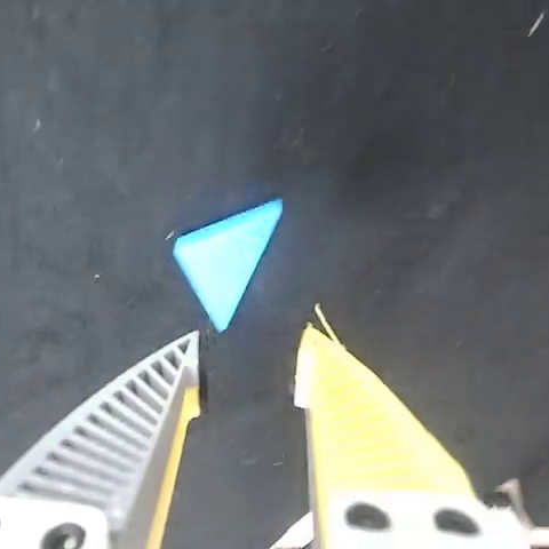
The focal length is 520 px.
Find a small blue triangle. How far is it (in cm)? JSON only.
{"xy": [219, 256], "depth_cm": 15.4}
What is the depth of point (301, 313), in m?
0.175
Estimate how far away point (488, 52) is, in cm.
13.4
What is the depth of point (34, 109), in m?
0.132
